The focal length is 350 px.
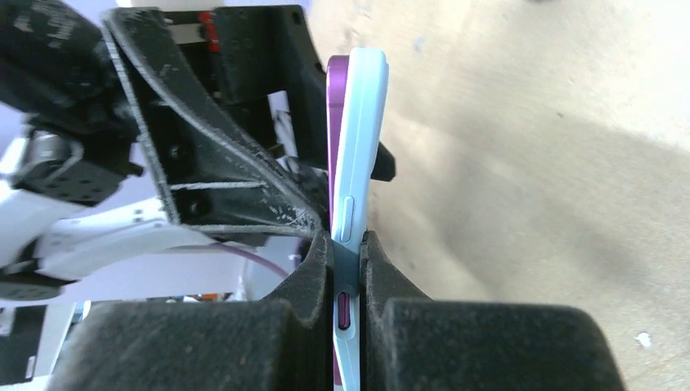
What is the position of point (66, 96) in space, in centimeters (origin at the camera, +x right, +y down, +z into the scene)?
(-16.6, -6.1, 20.3)

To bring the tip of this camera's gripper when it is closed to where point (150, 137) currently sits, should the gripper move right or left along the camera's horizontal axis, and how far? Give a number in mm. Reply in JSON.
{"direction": "left", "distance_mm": 88}

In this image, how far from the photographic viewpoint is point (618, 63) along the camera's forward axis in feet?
0.532

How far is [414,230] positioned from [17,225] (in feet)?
1.154

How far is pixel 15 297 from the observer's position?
408 mm

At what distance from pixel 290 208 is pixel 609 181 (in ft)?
0.486

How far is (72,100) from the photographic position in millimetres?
206

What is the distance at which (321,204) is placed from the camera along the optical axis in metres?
0.157

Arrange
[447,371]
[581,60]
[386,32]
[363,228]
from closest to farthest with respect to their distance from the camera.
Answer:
[447,371] < [363,228] < [581,60] < [386,32]

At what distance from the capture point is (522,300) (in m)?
0.202

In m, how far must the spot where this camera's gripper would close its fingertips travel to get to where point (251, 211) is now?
0.048

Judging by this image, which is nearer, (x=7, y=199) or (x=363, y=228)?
(x=363, y=228)

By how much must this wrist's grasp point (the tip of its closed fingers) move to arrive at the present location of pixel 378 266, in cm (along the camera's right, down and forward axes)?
(0.9, 0.3, -4.9)

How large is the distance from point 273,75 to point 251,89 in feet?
0.067

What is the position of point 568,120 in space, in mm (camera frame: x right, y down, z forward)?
(113, -42, 182)

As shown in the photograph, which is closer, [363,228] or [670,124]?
[363,228]

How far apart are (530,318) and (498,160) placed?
206 mm

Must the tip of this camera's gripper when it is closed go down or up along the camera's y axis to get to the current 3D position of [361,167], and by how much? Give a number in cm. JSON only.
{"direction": "up", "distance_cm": 2.6}

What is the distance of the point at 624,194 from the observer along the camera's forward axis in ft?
0.519

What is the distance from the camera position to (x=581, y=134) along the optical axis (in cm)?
17.6

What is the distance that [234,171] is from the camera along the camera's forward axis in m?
0.159

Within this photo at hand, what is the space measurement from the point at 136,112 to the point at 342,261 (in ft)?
0.387

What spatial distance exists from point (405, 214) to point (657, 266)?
0.181 metres

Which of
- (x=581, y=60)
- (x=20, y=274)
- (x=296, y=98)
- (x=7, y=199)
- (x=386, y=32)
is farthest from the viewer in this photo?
(x=20, y=274)

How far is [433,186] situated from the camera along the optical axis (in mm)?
276

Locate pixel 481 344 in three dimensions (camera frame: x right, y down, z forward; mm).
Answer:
(12, 13, 32)
